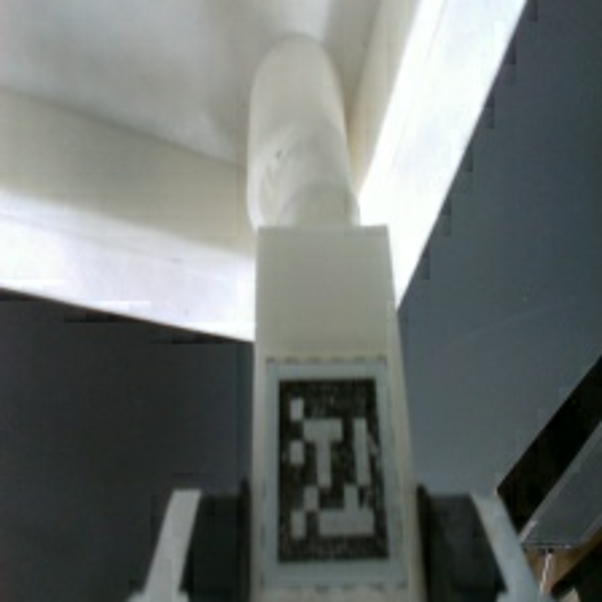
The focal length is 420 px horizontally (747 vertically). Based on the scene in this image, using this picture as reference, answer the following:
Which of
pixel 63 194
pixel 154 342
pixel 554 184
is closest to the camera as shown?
pixel 63 194

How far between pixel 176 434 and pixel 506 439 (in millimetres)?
205

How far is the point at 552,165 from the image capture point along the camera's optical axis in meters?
0.172

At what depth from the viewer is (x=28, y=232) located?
0.133 meters

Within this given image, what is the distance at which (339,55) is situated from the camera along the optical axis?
0.140m

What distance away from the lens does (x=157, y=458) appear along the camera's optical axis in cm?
25.5

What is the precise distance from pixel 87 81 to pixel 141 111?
1.7cm

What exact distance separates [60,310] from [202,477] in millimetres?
108

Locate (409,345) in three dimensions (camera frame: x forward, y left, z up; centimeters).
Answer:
(22.0, -5.4, -1.4)

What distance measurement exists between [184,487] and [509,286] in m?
0.203

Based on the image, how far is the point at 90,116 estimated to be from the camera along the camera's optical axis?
0.477 feet

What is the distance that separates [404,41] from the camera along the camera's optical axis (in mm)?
112

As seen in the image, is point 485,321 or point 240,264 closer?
point 240,264

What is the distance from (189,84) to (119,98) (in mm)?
24

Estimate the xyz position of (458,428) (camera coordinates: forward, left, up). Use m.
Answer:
(0.262, -0.094, -0.046)

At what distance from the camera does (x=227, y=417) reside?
9.48 inches

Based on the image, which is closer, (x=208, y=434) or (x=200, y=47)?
(x=200, y=47)

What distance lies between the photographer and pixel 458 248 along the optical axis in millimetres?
190

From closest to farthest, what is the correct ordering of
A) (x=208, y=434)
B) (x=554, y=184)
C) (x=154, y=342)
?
(x=554, y=184)
(x=154, y=342)
(x=208, y=434)

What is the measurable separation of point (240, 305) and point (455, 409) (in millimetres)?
153

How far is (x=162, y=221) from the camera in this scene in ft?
0.453

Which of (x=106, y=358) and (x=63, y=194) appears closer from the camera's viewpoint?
(x=63, y=194)

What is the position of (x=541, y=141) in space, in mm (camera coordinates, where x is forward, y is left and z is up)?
(166, -92, 34)
